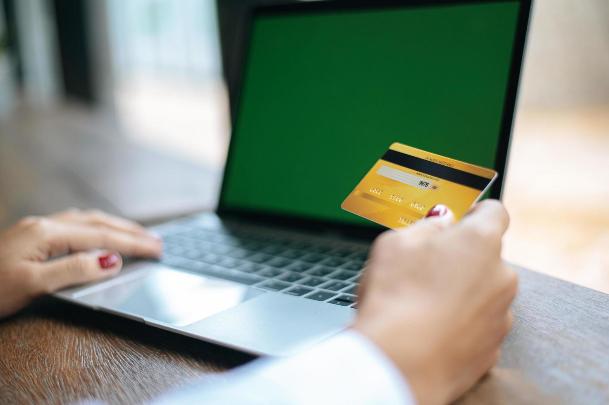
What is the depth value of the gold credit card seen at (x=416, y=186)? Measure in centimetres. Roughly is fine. 42 centimetres
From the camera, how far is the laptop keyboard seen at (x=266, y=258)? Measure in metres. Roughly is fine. 0.55 metres
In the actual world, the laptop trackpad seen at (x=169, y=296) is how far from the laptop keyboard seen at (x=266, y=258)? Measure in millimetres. 99 millimetres
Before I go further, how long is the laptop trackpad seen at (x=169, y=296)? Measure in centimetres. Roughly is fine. 13 centimetres
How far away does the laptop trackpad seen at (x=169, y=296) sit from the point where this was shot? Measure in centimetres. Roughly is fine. 48 centimetres
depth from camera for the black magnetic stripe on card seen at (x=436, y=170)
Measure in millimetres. 425 millimetres
